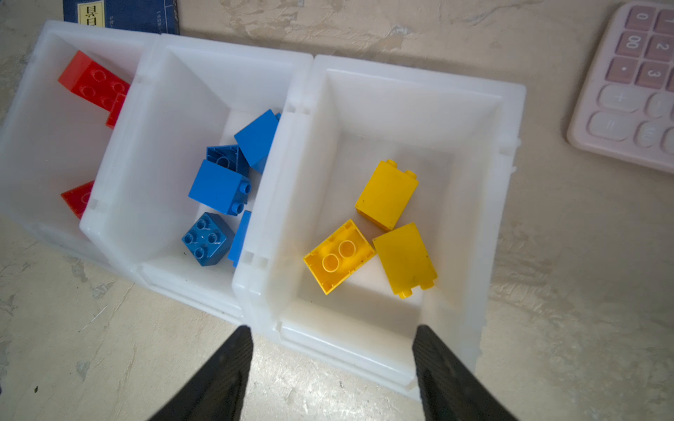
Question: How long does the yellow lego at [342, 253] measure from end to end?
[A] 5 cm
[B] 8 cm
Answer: [A] 5 cm

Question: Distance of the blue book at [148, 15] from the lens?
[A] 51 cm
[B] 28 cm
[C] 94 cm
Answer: [B] 28 cm

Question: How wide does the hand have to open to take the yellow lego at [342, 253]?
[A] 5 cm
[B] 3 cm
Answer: [B] 3 cm

